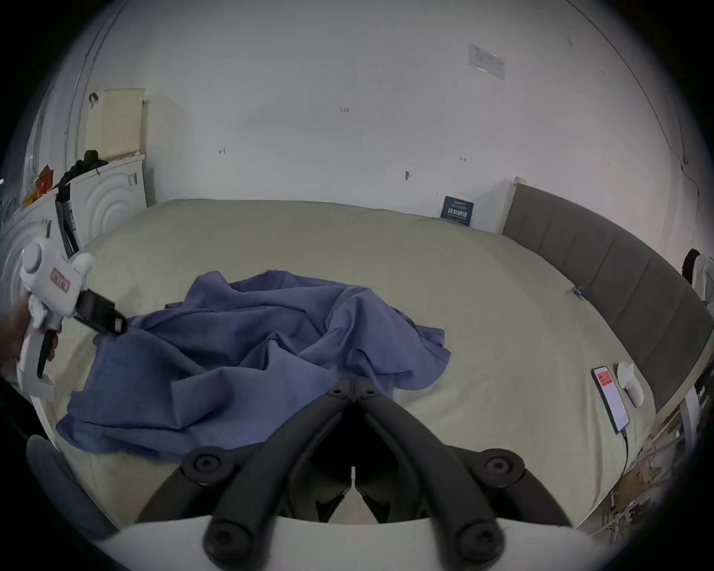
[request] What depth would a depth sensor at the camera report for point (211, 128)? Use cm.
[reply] About 74.4 cm from the camera.
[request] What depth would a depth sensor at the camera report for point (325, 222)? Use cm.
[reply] About 67.1 cm from the camera.
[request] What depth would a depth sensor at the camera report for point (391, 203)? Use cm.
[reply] About 100.8 cm from the camera.
